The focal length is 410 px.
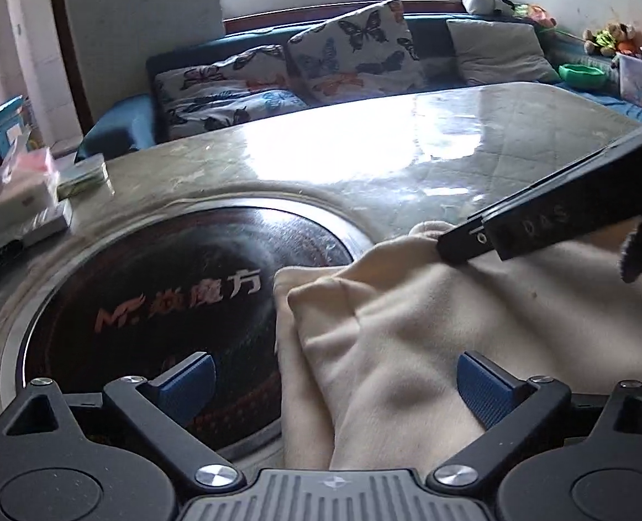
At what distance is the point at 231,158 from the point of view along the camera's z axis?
0.429 metres

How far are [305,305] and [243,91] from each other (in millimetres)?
1707

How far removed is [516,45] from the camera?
6.205 feet

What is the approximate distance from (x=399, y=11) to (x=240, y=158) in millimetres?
1811

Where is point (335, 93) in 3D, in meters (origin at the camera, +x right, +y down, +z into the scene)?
(0.062, -0.767, 1.789)

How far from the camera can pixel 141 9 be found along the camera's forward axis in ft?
5.296

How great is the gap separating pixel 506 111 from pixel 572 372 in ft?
1.384

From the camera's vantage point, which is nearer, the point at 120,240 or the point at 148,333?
the point at 148,333

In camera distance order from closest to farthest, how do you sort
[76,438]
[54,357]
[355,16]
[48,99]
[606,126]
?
1. [76,438]
2. [54,357]
3. [606,126]
4. [355,16]
5. [48,99]

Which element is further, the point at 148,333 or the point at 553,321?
the point at 148,333

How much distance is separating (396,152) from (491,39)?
6.700ft

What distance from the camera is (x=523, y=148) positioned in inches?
14.63

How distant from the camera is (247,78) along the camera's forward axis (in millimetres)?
1713

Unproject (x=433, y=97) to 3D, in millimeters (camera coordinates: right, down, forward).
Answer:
(160, -234, 543)

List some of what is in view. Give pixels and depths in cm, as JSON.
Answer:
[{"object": "dark round hob plate", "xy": [179, 288], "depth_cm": 25.6}]

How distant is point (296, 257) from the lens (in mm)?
267

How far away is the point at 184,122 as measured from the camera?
5.127 ft

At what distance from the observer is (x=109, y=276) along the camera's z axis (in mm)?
278
